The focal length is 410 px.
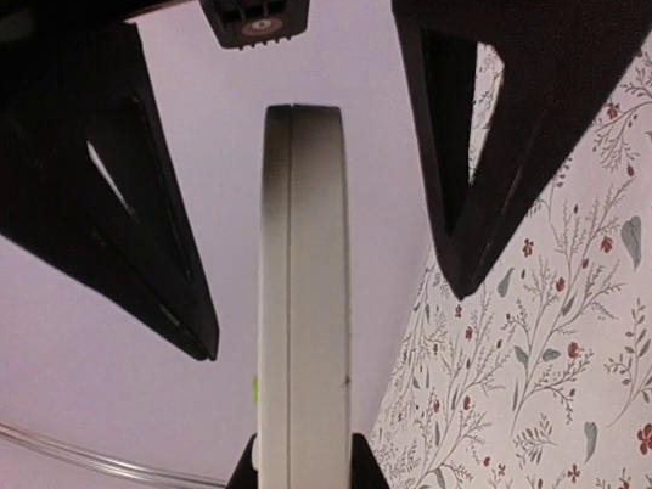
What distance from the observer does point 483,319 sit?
0.399m

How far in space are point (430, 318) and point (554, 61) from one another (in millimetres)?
523

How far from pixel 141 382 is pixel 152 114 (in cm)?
70.1

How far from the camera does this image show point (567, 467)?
22.6 centimetres

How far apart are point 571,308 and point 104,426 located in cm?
81.2

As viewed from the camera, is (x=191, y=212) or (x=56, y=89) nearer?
(x=56, y=89)

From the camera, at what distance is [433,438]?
447 millimetres

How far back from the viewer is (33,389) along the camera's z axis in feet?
2.158

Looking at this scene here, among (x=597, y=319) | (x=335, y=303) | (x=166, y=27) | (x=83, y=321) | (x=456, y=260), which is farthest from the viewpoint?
(x=83, y=321)

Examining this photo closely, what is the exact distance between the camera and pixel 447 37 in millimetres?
85

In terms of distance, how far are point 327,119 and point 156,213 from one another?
4.3cm

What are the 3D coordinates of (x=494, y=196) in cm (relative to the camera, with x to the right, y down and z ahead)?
(2.9, -0.8, 6.7)

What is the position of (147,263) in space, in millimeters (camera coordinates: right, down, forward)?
(-30, 3, 65)

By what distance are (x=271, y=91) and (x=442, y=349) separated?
0.401m

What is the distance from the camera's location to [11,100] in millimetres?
35

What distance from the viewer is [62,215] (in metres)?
0.047

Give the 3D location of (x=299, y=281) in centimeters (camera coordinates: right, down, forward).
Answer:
(-0.4, 0.6, 6.6)

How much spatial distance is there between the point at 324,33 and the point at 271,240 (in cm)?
53.1

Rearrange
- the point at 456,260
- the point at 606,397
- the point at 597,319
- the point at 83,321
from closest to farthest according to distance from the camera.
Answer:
the point at 456,260 < the point at 606,397 < the point at 597,319 < the point at 83,321

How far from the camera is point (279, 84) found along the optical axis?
0.533 metres

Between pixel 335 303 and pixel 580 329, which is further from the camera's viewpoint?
pixel 580 329

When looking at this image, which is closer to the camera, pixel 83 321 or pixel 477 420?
pixel 477 420

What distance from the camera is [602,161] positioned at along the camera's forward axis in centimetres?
25.1
